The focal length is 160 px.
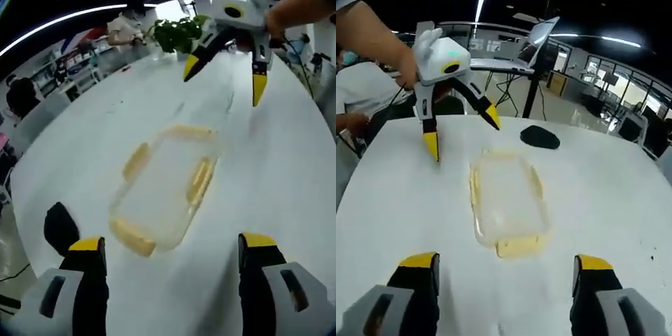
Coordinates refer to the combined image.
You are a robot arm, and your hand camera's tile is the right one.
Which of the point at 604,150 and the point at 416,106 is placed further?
the point at 604,150

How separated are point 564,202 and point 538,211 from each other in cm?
6.0

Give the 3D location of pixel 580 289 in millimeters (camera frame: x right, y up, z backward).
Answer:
(45, -70, -65)

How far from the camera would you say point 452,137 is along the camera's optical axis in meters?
0.351

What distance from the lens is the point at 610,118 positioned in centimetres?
349.3

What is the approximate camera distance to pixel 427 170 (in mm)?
262

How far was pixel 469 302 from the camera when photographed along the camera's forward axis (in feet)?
0.416

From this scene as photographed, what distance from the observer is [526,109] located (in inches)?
29.81

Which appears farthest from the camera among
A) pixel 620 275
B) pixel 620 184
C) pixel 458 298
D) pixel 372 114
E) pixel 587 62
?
pixel 587 62

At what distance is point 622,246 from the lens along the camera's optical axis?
0.207 metres

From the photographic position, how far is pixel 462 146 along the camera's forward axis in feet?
1.087

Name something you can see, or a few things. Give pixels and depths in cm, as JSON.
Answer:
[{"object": "near-end latch", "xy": [520, 246], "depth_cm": 19.1}, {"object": "container", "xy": [506, 198], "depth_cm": 24.9}]

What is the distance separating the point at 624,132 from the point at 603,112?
41.53 inches

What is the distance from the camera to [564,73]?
4.316 m

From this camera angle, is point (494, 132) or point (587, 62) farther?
point (587, 62)

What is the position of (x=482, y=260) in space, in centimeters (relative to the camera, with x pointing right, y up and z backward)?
(-2.6, -11.2, -17.1)

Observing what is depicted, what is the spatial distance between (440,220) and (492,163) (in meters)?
0.150

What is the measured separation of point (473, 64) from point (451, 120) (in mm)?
261
